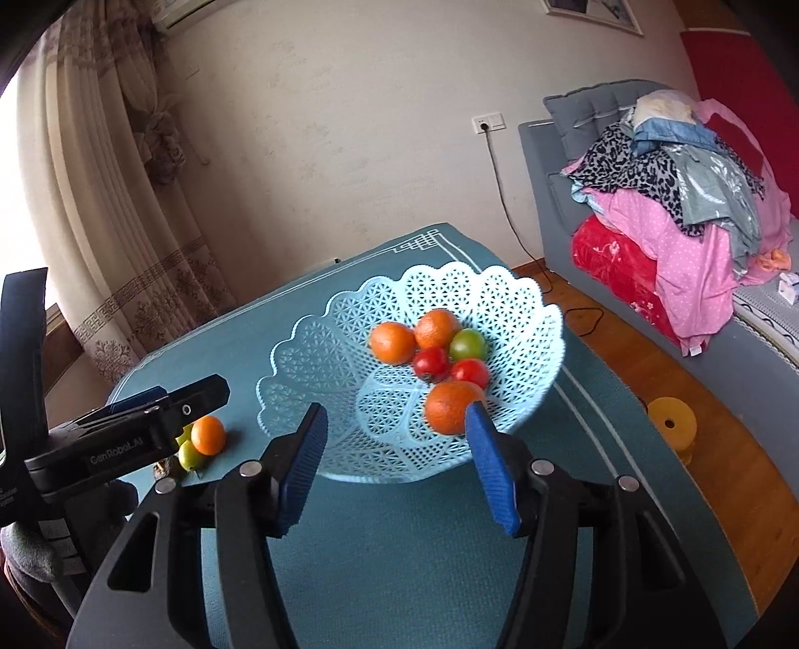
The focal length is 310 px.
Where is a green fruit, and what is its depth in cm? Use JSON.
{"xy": [467, 343], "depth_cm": 22.8}
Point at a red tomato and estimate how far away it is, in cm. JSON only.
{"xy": [473, 370], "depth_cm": 20.4}
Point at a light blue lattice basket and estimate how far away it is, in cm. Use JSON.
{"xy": [381, 438], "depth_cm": 21.0}
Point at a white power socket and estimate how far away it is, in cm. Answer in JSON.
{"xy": [495, 123], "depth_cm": 126.6}
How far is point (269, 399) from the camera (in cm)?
20.1
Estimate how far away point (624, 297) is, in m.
1.037
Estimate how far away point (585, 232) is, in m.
1.201
